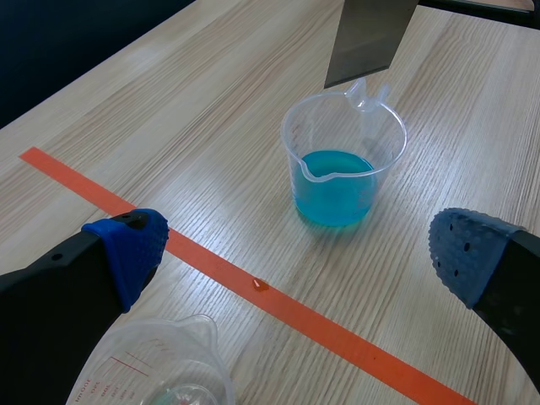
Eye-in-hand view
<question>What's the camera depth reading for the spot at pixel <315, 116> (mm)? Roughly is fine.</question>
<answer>285</answer>
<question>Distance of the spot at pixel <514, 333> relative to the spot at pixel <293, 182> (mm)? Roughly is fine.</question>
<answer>212</answer>
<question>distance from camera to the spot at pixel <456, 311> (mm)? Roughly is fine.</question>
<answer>254</answer>
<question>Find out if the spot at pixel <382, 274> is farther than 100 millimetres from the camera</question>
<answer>Yes</answer>
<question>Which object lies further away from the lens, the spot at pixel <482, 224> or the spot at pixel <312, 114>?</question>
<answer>spot at pixel <312, 114></answer>
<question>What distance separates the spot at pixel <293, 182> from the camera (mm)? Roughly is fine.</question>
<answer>281</answer>
